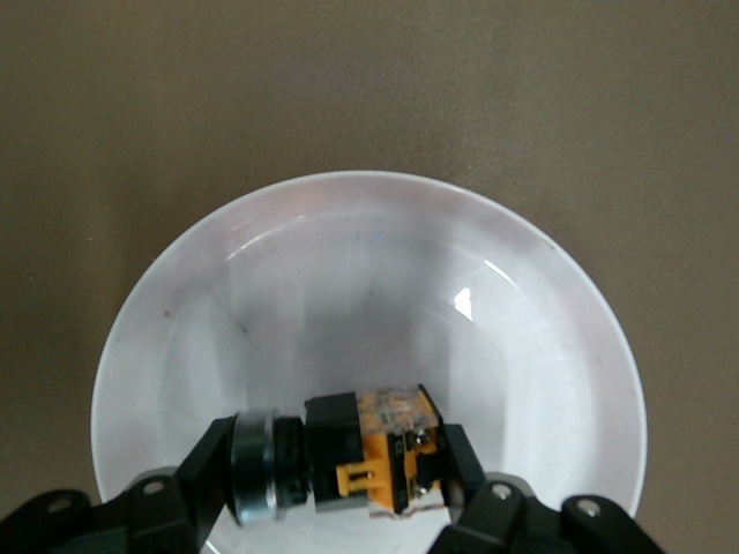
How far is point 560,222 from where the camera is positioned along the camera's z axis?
0.511 feet

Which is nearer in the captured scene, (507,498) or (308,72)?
(507,498)

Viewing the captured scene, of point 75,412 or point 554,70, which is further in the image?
point 75,412

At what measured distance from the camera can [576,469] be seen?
16.1 centimetres

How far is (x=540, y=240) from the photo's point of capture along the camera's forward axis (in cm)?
13.8

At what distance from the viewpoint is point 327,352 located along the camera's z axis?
6.39 inches

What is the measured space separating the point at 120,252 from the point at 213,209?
0.038 m

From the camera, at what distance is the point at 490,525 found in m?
0.097

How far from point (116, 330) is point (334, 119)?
0.101 metres

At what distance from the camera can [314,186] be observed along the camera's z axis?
140 mm

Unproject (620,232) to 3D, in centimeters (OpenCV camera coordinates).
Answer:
(8.7, -1.6, 15.6)

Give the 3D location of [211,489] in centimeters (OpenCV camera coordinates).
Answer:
(-4.7, 6.2, 13.0)

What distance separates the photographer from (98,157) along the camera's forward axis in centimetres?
15.7

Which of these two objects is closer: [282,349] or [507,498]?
[507,498]

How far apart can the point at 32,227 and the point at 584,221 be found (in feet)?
0.649

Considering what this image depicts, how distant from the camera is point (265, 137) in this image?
0.154 metres

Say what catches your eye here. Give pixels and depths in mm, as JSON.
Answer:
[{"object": "orange switch", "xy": [375, 450], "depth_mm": 134}]

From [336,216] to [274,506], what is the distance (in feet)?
0.306
